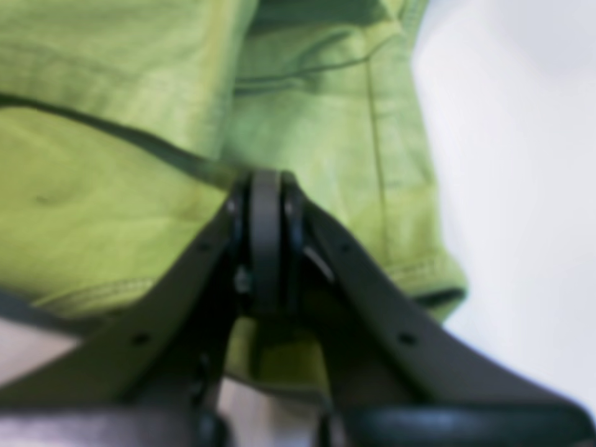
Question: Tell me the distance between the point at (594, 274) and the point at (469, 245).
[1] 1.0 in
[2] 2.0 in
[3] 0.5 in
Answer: 2

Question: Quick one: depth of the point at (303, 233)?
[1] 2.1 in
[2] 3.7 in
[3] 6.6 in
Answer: 2

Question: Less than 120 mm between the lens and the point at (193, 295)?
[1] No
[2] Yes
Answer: 2

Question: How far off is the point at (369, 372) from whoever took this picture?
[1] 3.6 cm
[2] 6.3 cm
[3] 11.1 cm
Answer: 2

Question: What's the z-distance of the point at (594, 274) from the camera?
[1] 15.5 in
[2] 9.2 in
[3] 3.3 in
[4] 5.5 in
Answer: 4

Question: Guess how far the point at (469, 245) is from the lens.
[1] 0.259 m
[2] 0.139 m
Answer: 2

